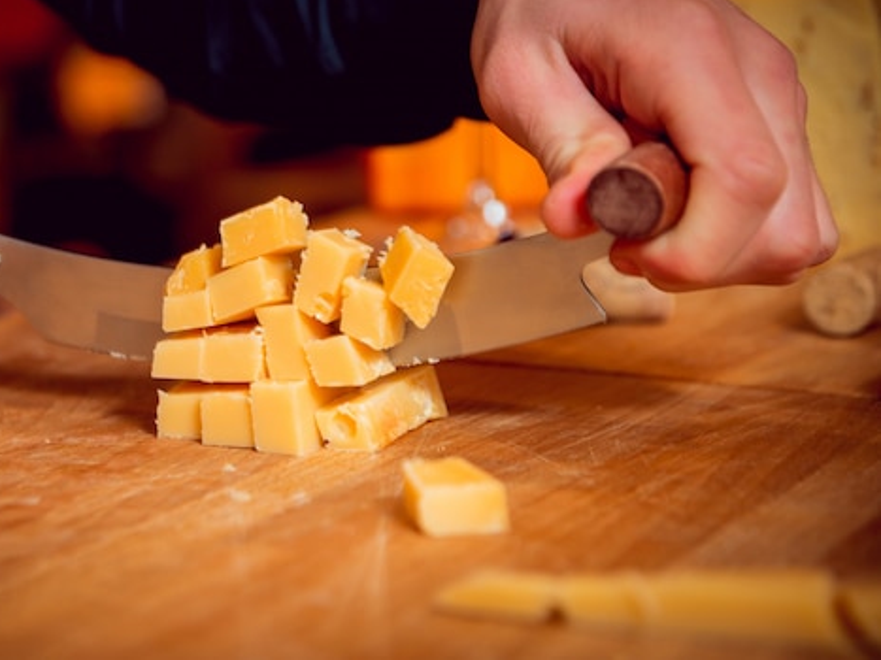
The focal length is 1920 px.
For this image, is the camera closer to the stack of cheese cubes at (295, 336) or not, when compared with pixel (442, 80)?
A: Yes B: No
A
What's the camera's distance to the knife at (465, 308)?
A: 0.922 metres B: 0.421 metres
A
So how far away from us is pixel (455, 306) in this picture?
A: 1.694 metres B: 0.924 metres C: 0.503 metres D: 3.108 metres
B
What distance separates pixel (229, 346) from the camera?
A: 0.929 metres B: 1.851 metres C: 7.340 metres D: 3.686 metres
A
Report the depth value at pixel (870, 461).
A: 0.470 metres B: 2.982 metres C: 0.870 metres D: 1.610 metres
C
